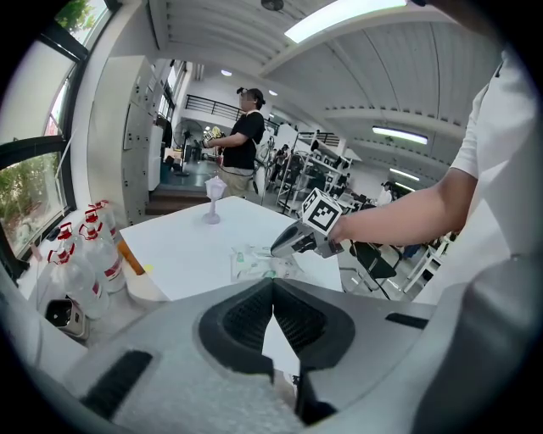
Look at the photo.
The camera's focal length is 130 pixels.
The distance between the lens and pixel <198, 108> is 190 inches.
The range from the camera to pixel <291, 196> is 129 inches.
Pixel <375, 230> is at a depth of 10 inches.
The z-distance from the camera to pixel <321, 276> is 15 inches.
The range offset of pixel <193, 227> beyond pixel <175, 297> is 9 inches.
Measured point to point, pixel <291, 196> and pixel <321, 276> are 118 inches apart.
From the lens, pixel <316, 145> is about 102 inches away.
